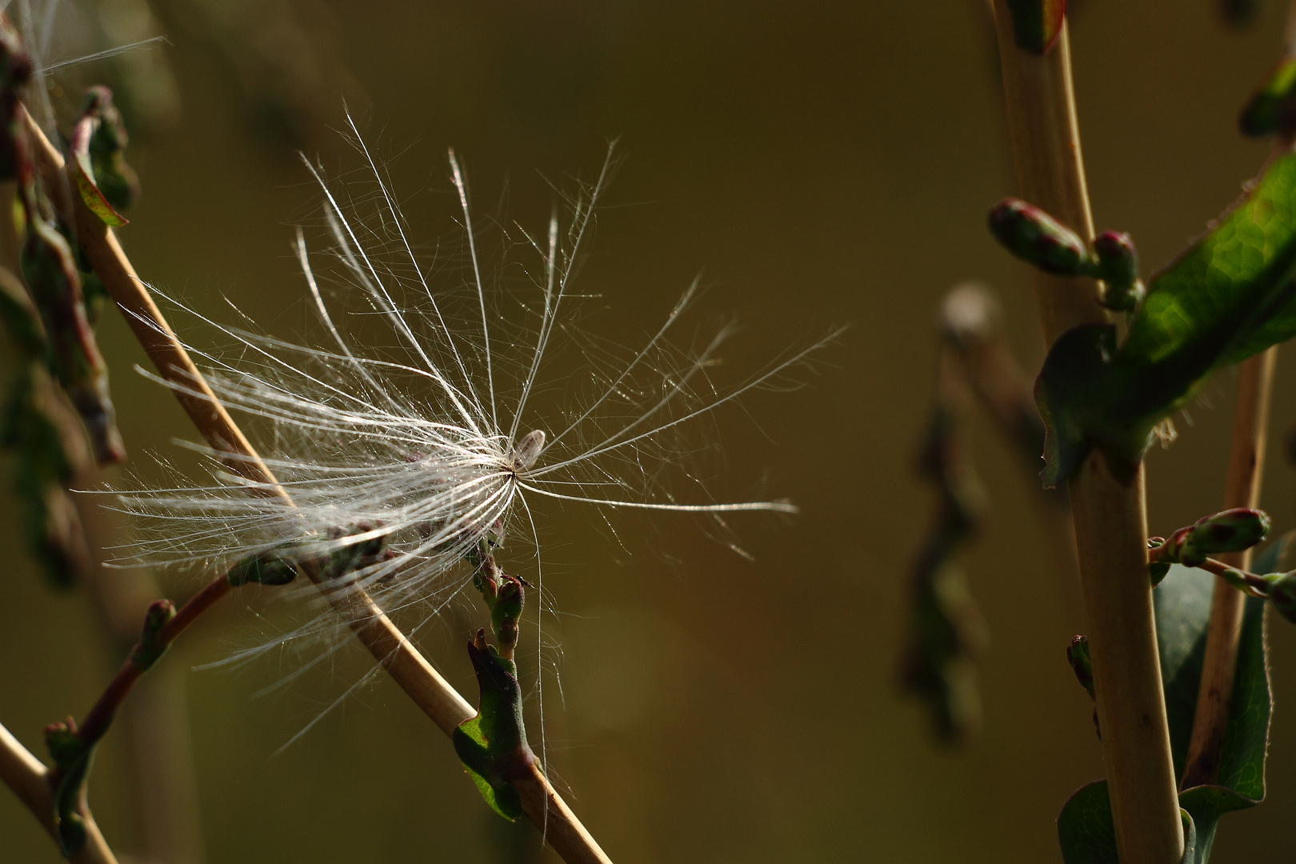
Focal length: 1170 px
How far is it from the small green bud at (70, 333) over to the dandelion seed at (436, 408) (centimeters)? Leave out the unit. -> 3.0
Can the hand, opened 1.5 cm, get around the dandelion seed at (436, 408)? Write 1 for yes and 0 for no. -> 0
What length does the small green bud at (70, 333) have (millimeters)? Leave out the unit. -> 13
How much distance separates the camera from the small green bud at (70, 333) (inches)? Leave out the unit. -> 2.2
